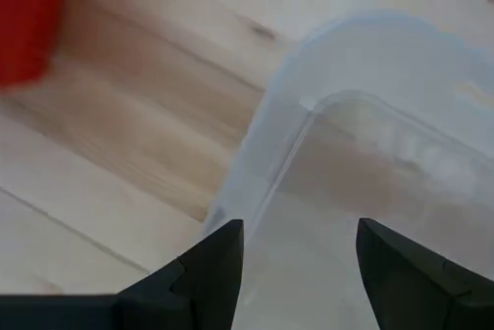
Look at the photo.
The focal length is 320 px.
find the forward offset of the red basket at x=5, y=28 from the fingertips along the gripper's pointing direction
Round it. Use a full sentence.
To be level with the red basket at x=5, y=28, the gripper must still advance 6 cm.
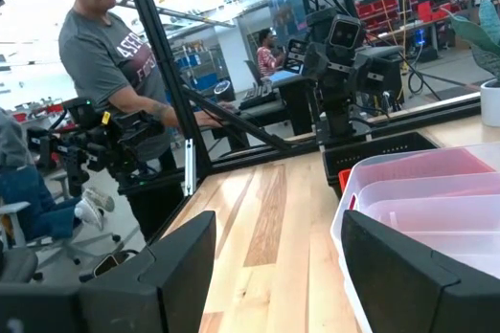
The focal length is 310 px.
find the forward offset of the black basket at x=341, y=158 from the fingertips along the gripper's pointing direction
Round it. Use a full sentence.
To be level with the black basket at x=341, y=158, the gripper must still advance 39 cm.
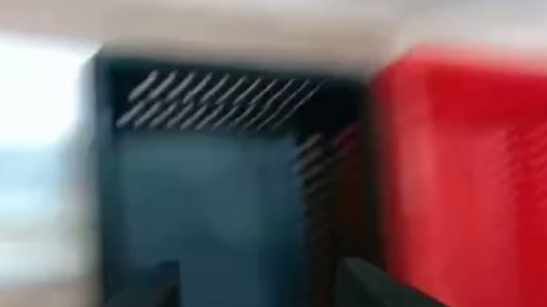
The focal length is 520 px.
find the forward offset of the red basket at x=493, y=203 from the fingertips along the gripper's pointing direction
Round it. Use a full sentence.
To be level with the red basket at x=493, y=203, the gripper must still advance 16 cm.
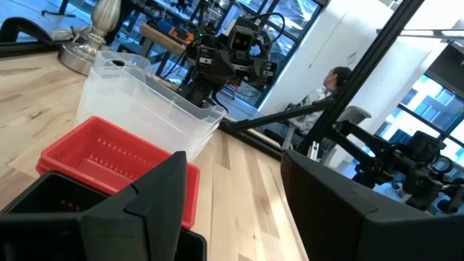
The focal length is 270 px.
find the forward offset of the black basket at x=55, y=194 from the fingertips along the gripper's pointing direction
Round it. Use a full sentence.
To be level with the black basket at x=55, y=194, the gripper must still advance 9 cm.
